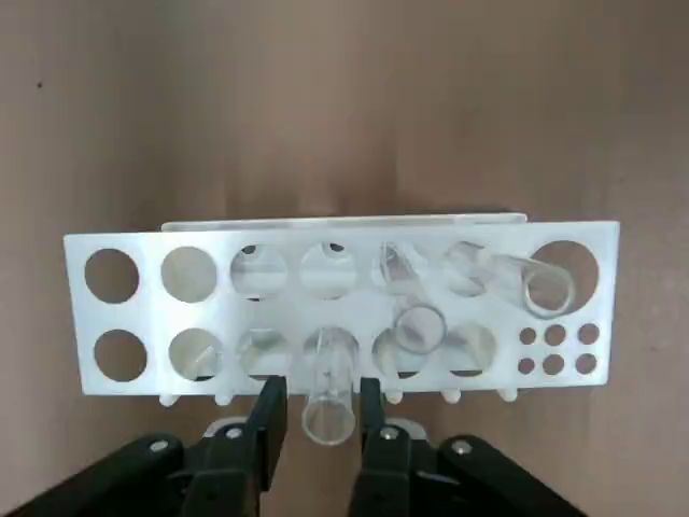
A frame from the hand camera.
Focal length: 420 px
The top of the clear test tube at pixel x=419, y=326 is 9.9 cm above the table.
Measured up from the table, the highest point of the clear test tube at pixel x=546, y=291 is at 10.4 cm.
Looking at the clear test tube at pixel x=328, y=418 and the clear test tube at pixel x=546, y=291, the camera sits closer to the clear test tube at pixel x=328, y=418.
